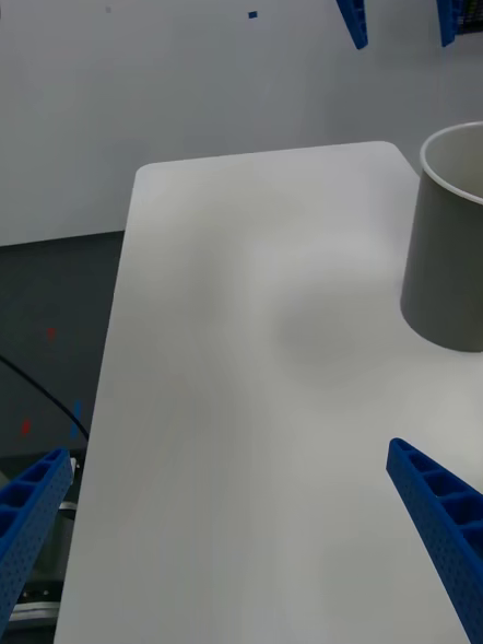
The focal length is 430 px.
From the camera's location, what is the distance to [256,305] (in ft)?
2.031

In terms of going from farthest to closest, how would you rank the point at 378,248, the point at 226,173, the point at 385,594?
the point at 226,173
the point at 378,248
the point at 385,594

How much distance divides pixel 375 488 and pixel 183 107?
1576mm

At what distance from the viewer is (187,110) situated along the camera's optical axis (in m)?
1.633

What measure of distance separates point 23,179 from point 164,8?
2.746 ft

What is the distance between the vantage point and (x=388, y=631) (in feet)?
1.161

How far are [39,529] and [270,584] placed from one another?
31.4cm

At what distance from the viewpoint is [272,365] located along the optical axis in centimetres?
54.1

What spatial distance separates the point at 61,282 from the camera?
176.9 cm

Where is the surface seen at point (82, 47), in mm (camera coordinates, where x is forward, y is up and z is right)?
(1398, 899, -521)

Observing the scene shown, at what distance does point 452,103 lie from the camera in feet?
5.955

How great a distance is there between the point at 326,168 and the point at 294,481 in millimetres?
670

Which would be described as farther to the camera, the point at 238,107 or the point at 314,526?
the point at 238,107

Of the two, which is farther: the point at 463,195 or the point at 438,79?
the point at 438,79

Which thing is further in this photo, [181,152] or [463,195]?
[181,152]

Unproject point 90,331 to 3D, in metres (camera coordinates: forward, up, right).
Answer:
(1.592, -0.037, -0.566)

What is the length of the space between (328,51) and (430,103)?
1.704ft

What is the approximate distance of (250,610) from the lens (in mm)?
358

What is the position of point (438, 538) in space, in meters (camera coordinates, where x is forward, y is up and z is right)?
(0.123, -0.063, 0.057)

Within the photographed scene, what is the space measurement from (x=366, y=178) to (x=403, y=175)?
7.5cm

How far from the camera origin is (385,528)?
408mm

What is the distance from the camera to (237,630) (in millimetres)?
348

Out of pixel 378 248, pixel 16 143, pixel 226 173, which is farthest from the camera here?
pixel 16 143
